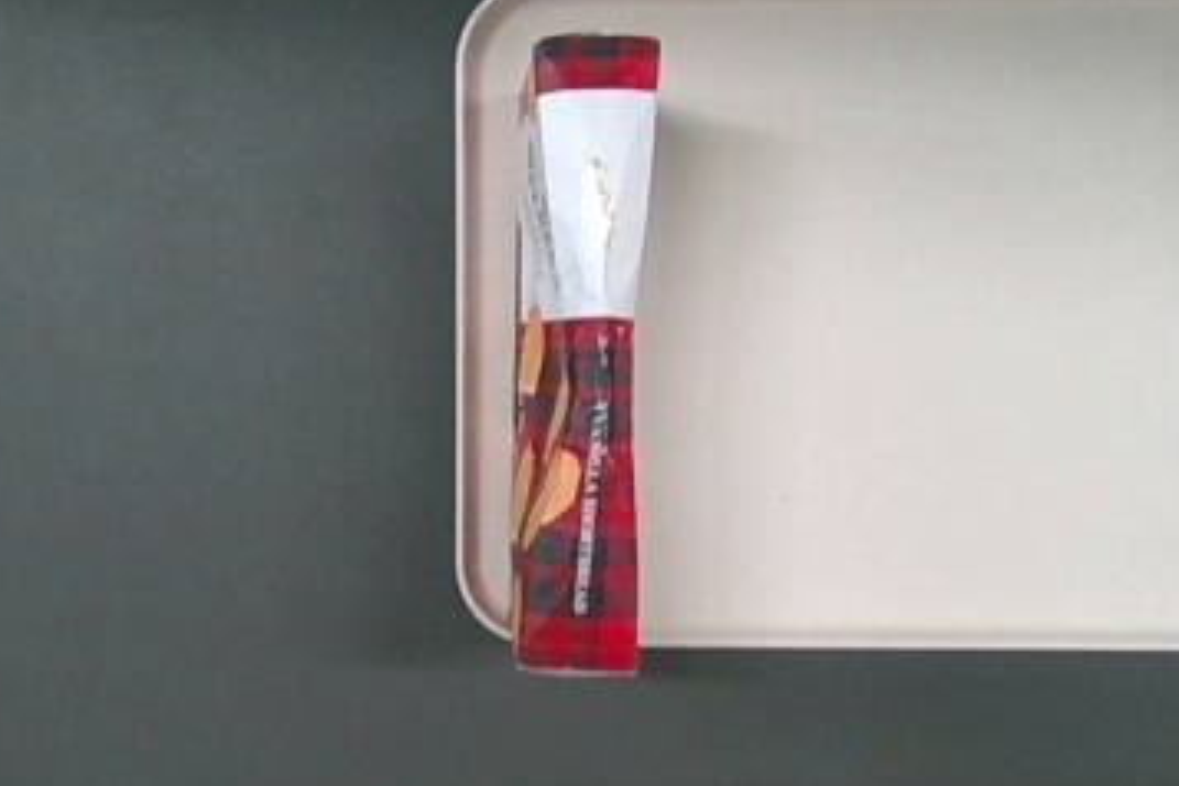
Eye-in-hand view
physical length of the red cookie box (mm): 225
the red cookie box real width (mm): 45
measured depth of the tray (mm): 504
